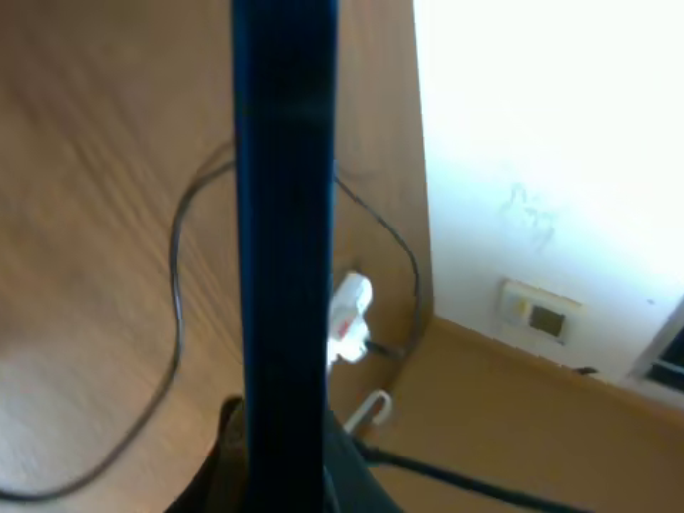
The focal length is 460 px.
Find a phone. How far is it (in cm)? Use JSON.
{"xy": [285, 201], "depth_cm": 5.5}
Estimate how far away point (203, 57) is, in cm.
32.2
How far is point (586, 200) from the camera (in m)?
0.581
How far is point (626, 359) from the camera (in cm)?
78.3
